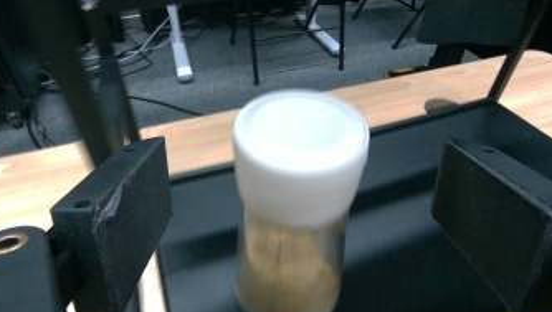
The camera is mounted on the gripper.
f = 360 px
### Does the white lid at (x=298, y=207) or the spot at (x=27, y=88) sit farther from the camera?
the spot at (x=27, y=88)

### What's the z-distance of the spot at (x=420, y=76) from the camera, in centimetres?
47.9 centimetres

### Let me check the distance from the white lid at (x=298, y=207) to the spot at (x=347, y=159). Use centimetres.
2.7 centimetres

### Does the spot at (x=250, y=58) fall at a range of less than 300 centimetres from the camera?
yes

